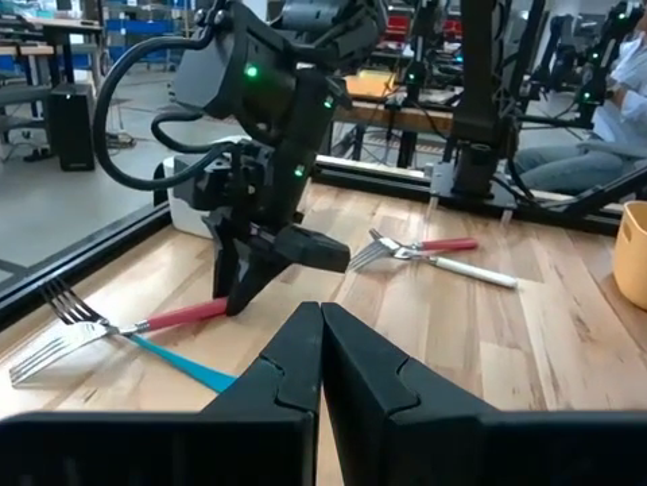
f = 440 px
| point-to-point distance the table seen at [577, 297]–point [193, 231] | 43 centimeters |
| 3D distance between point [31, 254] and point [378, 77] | 194 centimeters |
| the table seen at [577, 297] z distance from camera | 49 centimeters |
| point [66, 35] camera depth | 331 centimeters |
